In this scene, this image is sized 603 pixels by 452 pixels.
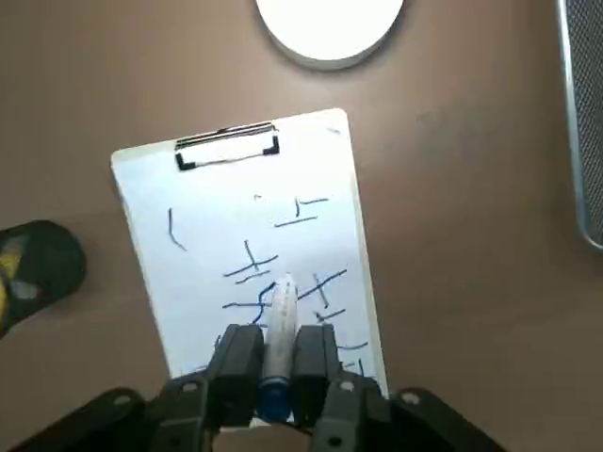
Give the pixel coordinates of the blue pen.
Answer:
[280, 315]

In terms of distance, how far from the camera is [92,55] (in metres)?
0.324

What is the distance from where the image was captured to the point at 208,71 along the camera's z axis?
1.062 feet

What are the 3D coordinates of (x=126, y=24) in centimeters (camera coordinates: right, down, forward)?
(-15.6, -18.2, 31.8)

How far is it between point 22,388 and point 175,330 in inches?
7.45

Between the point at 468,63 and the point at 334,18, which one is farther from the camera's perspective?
the point at 468,63

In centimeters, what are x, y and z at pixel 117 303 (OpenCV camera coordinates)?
(-19.1, 7.5, 37.0)

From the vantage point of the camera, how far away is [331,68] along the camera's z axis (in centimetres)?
31.2

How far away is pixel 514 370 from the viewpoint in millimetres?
373

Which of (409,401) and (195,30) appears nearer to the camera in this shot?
(409,401)

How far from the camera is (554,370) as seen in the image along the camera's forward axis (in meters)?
0.372

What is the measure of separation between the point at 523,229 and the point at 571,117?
0.356 ft

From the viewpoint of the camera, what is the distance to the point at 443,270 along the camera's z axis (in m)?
0.354

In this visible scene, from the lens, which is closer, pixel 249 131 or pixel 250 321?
pixel 249 131

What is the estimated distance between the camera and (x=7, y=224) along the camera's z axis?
1.173 feet

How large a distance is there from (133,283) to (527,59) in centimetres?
42.1

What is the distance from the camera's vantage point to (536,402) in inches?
14.95

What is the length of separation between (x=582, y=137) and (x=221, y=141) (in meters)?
0.295
